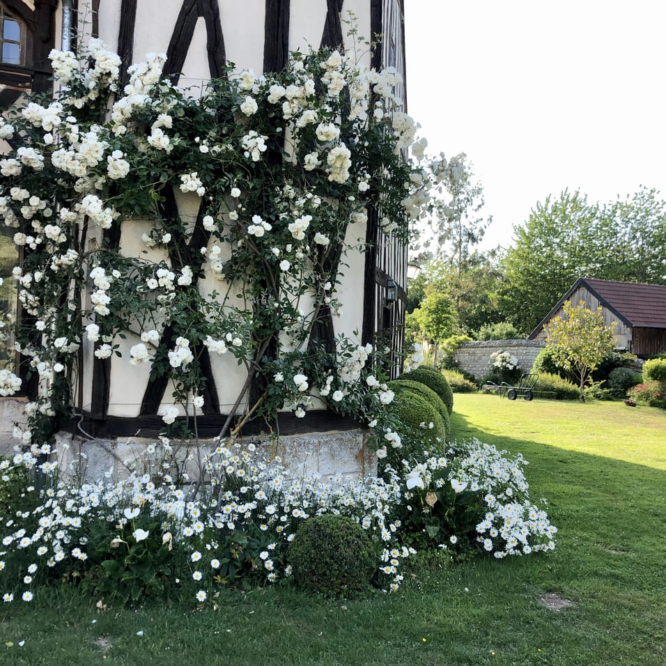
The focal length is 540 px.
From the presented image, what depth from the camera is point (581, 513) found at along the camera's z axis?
16.6 ft

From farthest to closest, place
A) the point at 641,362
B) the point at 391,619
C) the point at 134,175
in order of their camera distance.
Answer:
the point at 641,362 → the point at 134,175 → the point at 391,619

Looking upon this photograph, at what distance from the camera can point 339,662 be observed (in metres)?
2.51

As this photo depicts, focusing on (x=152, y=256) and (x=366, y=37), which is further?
(x=366, y=37)

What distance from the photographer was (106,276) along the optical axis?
364 cm

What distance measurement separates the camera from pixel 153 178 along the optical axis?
3766 millimetres

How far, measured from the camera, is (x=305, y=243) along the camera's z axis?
412 cm

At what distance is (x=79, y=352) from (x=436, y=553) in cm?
295

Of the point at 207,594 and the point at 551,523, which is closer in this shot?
the point at 207,594

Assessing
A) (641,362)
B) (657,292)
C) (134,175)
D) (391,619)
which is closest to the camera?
(391,619)

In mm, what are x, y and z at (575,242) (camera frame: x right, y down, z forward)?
(15122, -5662, 33906)

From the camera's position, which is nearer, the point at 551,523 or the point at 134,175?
the point at 134,175

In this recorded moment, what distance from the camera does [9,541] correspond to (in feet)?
9.53

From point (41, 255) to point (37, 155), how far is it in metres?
0.79

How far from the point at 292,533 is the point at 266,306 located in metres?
1.61

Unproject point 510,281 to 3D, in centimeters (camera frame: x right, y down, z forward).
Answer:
(1115, -325, 3409)

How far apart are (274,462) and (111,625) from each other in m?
1.57

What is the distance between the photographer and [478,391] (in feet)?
67.9

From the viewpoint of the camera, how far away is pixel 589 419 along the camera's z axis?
40.3 ft

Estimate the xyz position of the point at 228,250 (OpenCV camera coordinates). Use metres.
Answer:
(-0.79, -0.62, 4.10)

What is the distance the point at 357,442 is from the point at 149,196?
8.18ft

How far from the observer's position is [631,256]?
33.4 m

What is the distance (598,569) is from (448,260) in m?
28.7
